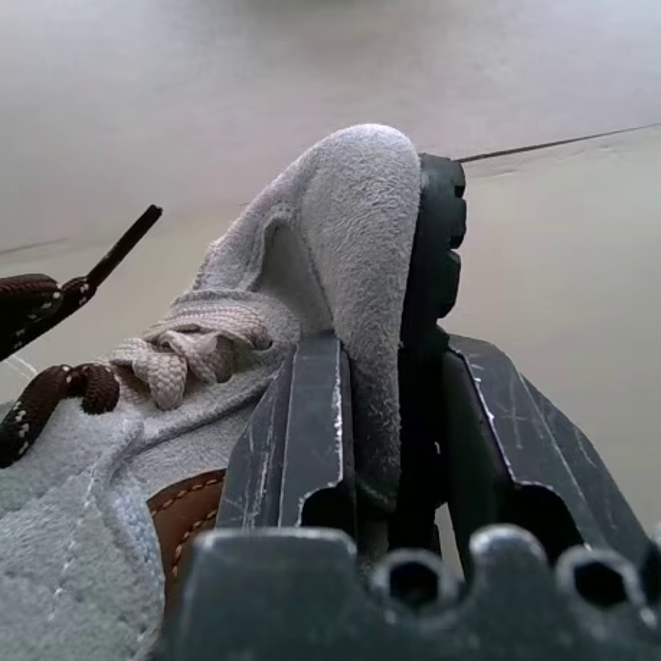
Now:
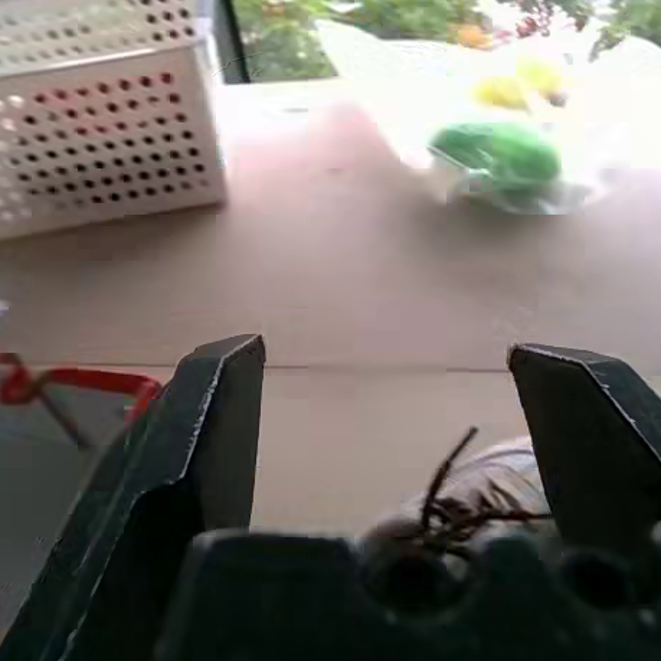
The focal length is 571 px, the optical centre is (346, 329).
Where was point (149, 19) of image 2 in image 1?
out of view
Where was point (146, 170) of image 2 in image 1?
out of view
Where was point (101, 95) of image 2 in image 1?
out of view
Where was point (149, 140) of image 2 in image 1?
out of view
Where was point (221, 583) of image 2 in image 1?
on the gripper
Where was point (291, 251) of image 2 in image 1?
[57, 81]
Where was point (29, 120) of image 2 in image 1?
out of view
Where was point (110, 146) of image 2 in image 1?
out of view
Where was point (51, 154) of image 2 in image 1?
out of view
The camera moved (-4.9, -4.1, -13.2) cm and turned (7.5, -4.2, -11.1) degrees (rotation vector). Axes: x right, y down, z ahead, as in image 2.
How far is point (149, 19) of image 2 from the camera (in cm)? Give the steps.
In image 1: out of view, so can't triangulate
Depth ≈ 50.1 cm
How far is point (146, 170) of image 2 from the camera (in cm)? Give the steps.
In image 1: out of view, so can't triangulate
Depth ≈ 41.6 cm
